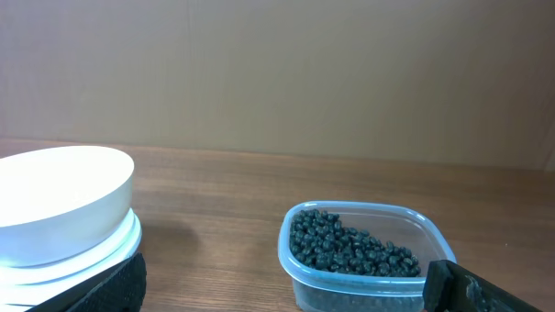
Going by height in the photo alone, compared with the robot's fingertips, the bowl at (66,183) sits higher.
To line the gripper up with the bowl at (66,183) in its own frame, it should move 285 millimetres to the left and 106 millimetres down.
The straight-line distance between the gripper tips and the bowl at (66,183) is 397 millimetres.
